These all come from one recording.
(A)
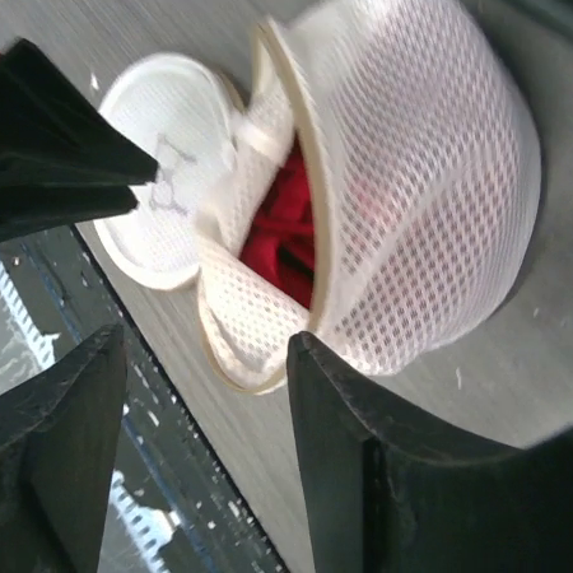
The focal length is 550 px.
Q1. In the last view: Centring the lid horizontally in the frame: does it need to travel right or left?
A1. Right.

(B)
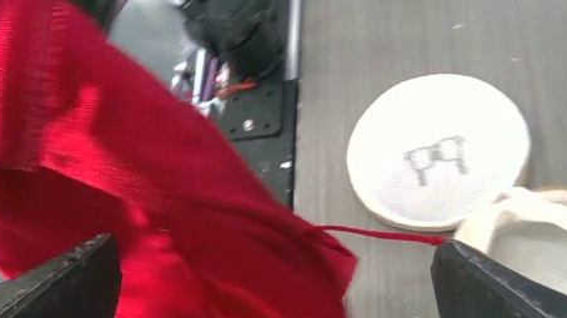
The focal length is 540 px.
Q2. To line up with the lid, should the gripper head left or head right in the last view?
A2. Right.

